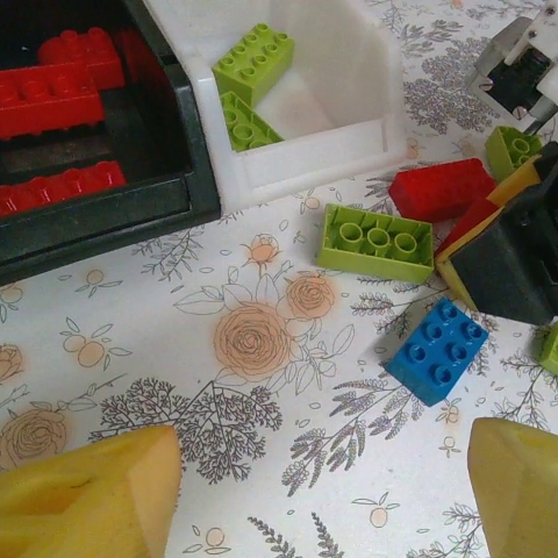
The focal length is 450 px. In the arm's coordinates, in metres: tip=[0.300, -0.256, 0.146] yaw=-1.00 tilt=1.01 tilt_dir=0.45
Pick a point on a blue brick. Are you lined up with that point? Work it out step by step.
Blue brick: pixel (437, 349)
Spot straight below the gripper: (269, 504)
Offset right in the picture ≈ 0.080 m
Offset up in the picture ≈ 0.070 m
Picture right, in the arm's axes = (cos(yaw), sin(yaw)) = (cos(-1.00), sin(-1.00)) = (0.540, -0.841)
Picture up, in the arm's axes = (-sin(yaw), cos(yaw)) = (0.841, 0.540)
Move = offset right · picture right + offset up · picture up = 0.080 · (0.540, -0.841) + 0.070 · (0.841, 0.540) = (0.102, -0.029) m
New position = tip + move = (0.300, -0.256) + (0.102, -0.029) = (0.402, -0.285) m
Length of the move = √(0.102² + (-0.029)²) = 0.106 m
Lined up (within 0.02 m)? 0.106 ≥ 0.02, so no
